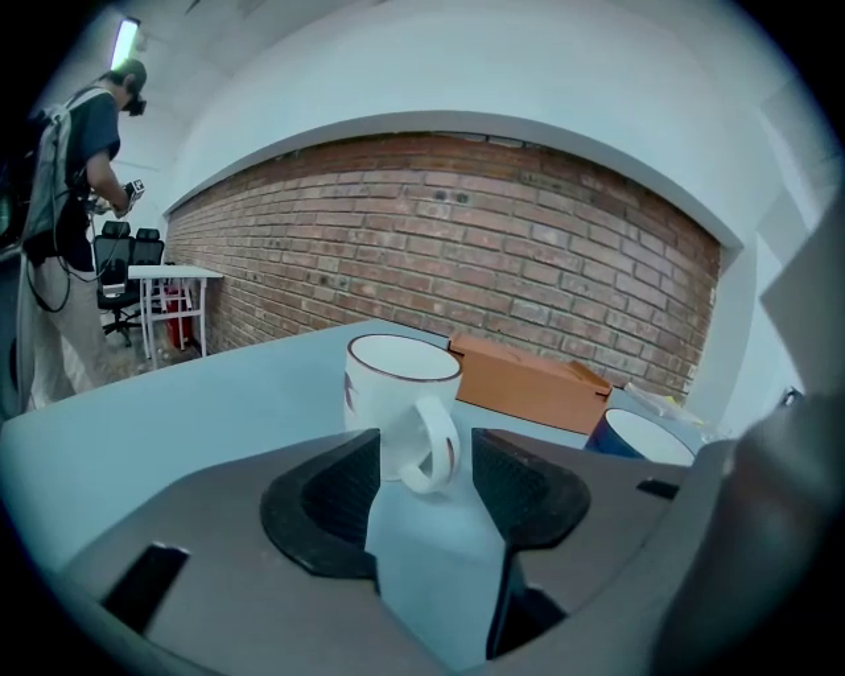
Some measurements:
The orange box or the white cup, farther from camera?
The orange box.
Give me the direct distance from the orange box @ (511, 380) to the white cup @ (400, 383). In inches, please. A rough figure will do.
7 in.
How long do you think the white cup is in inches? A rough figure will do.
4 in.
